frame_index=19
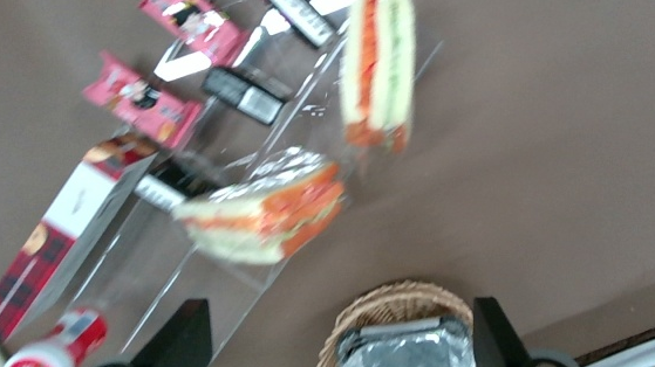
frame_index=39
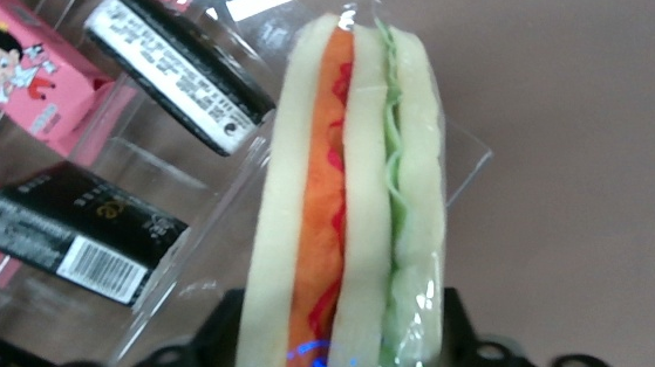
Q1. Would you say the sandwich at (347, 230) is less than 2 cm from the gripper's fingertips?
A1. No

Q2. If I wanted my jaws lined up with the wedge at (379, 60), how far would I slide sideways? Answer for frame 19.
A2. Right 1.2 cm

